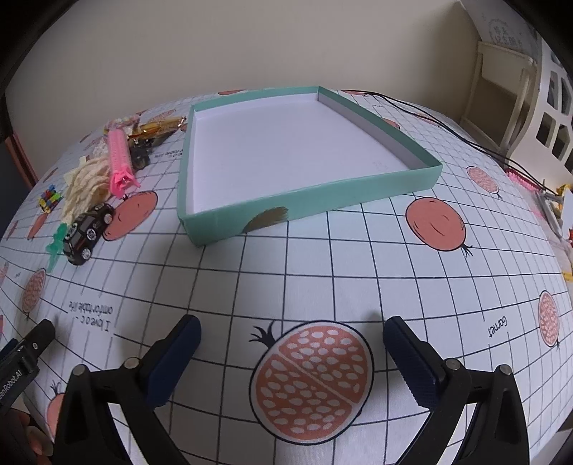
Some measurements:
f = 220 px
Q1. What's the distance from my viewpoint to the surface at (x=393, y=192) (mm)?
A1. 171 mm

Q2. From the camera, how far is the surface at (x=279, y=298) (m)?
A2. 0.125 m

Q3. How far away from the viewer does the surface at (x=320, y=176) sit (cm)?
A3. 18.9 cm

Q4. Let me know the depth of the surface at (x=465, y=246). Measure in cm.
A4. 14.6 cm

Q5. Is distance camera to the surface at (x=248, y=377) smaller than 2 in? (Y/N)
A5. N

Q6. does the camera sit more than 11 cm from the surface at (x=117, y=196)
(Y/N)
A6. Y

